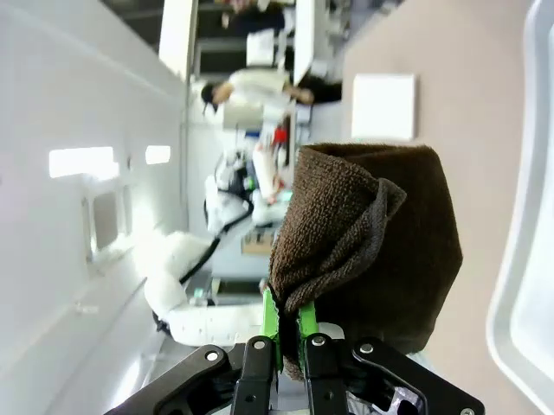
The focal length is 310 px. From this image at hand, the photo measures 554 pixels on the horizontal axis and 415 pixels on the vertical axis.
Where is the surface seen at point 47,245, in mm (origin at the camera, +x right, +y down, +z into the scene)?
(-1674, 234, 1870)

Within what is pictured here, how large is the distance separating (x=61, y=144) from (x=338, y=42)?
131.33 inches

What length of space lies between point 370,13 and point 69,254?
3.554 metres

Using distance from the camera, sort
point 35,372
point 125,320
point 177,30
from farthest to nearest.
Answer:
point 177,30
point 125,320
point 35,372

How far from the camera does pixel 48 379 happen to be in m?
1.628

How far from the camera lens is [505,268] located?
0.248m

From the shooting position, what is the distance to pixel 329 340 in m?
0.100

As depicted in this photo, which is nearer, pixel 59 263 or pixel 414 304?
pixel 414 304

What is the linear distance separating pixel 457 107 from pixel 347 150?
329 millimetres

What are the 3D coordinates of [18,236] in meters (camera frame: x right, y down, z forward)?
(-1.669, 0.151, 1.552)

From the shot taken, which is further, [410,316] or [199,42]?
[199,42]

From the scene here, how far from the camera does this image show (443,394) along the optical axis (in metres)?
0.070

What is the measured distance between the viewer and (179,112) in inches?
207.63

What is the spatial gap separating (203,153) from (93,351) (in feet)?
13.317

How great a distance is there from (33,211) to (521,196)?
7.925ft

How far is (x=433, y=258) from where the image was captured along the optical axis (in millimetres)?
141

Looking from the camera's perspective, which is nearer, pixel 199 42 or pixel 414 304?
pixel 414 304

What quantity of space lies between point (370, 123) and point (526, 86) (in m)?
0.319

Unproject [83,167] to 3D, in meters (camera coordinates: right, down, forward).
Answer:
(-1.684, -0.398, 2.381)

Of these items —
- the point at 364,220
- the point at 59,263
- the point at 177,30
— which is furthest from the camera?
the point at 177,30

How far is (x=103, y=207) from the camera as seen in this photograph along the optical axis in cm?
277.4

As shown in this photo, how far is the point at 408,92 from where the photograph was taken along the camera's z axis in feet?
1.571

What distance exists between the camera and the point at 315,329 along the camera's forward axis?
0.109 metres
